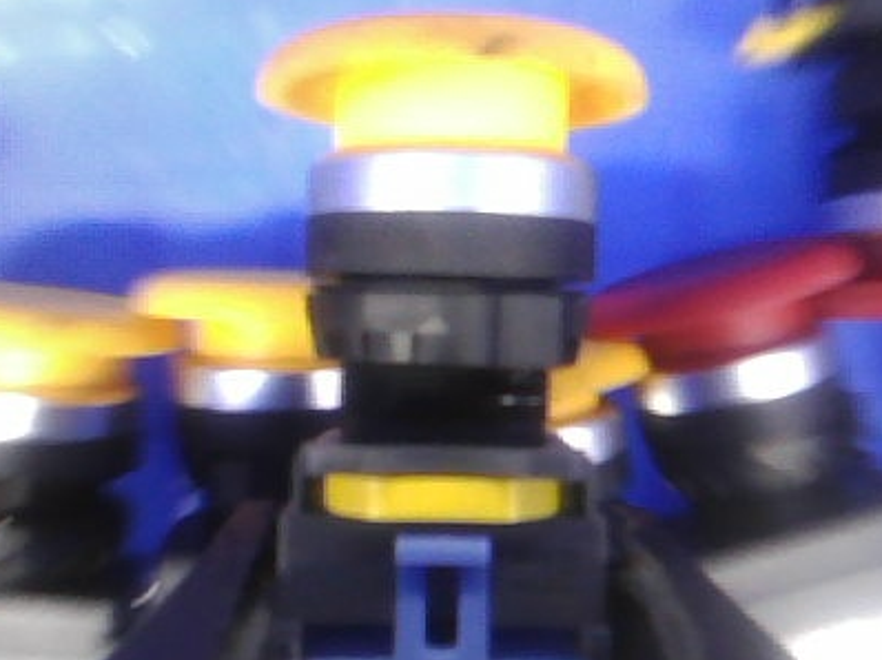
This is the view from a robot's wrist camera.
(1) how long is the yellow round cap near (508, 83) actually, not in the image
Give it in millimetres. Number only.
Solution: 37
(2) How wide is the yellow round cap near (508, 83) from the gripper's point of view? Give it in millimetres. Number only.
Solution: 11
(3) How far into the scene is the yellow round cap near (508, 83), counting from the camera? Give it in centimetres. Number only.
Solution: 9.9
